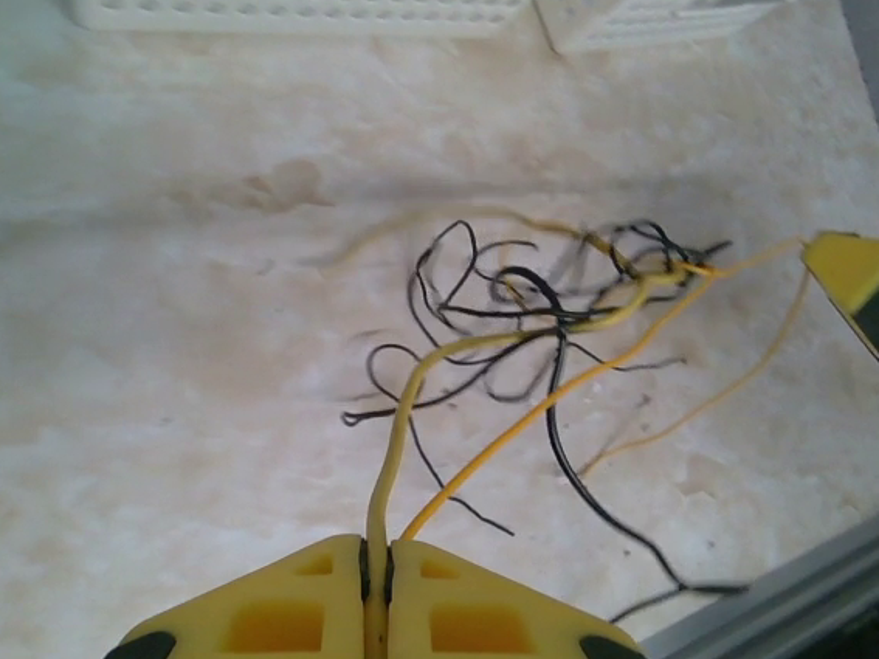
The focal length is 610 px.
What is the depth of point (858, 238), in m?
0.271
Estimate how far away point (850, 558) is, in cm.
43.0
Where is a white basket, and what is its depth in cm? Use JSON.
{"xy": [394, 2], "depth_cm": 30.3}
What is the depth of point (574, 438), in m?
0.347
